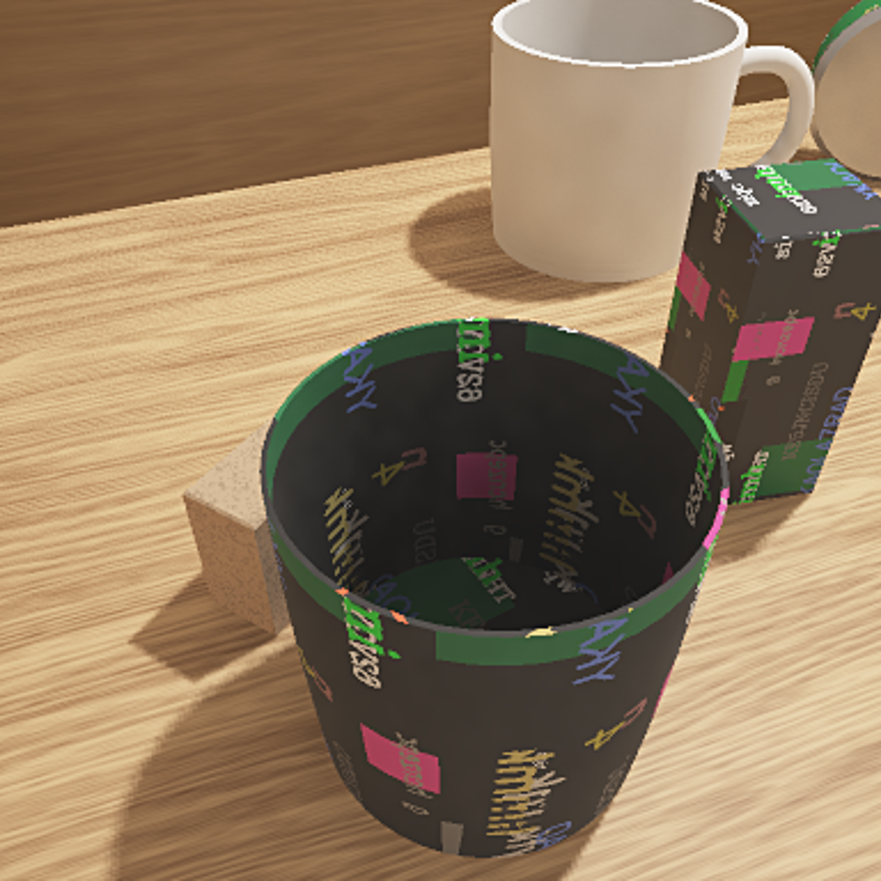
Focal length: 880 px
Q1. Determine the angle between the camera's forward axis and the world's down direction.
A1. 48°

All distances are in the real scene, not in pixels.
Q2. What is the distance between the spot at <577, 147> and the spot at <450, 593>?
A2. 18.6 centimetres

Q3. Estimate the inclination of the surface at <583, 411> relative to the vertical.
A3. 1°

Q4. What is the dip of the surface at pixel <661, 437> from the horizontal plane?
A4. 89°

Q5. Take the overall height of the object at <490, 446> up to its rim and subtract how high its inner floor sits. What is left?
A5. 7.8 centimetres

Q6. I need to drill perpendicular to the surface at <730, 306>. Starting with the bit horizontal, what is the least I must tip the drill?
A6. 0°

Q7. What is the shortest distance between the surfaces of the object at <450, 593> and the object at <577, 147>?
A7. 15.9 centimetres

